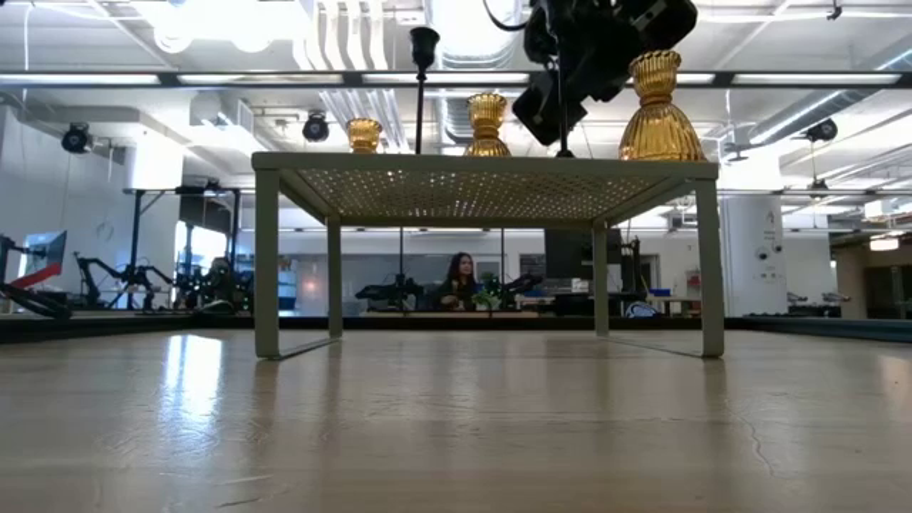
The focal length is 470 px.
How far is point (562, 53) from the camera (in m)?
0.47
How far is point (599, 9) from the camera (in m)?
0.53
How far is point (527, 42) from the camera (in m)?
0.54
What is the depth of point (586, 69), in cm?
38.9
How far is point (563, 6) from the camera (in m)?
0.44
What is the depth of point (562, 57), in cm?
46.9
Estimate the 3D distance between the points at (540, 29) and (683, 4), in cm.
13.3
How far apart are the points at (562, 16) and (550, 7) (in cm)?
1.4
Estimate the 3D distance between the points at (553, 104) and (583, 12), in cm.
9.6
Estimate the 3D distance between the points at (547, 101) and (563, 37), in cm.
9.1
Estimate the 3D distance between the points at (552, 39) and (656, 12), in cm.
10.4
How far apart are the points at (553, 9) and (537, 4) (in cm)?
2.1
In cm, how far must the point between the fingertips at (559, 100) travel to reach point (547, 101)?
2.2
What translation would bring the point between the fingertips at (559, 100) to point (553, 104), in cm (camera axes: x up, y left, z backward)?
0.5, 0.0, -2.5
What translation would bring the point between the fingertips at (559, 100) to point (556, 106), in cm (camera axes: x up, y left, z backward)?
0.4, -0.3, -2.7
